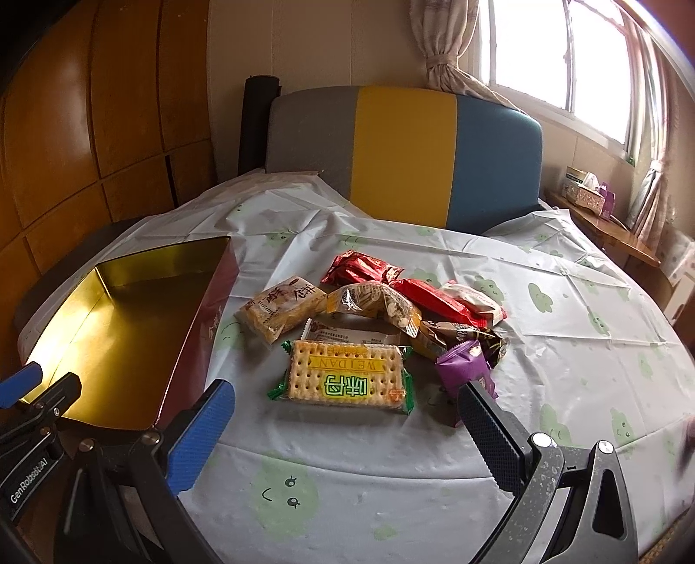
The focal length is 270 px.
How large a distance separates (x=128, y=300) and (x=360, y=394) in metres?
0.36

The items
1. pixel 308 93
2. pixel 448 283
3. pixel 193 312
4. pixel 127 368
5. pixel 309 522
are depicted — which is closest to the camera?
pixel 309 522

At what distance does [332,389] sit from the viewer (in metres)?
0.19

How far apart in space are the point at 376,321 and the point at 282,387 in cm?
11.4

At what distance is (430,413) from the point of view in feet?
0.64

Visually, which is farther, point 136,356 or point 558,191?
point 558,191

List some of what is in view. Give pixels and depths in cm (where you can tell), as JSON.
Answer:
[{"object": "beige biscuit pack", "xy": [278, 308], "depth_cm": 26.0}, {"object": "tissue box", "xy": [587, 187]}, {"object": "purple packet", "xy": [465, 369], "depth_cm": 18.6}, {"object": "green-edged cracker pack", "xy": [343, 378], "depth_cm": 19.7}]

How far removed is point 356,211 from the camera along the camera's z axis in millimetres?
868

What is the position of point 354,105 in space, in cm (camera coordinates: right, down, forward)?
(3.5, -74.8, 80.7)

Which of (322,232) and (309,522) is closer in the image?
(309,522)

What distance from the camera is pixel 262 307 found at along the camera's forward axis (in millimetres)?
267

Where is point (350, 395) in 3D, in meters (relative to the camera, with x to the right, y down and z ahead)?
(0.004, 0.069, 0.189)

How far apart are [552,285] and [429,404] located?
335 mm

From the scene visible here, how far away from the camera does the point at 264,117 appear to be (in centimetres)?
95.5

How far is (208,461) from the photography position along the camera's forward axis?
155 mm

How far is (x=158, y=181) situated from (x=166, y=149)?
16.4 cm

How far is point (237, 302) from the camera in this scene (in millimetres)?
295

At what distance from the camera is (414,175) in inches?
34.40
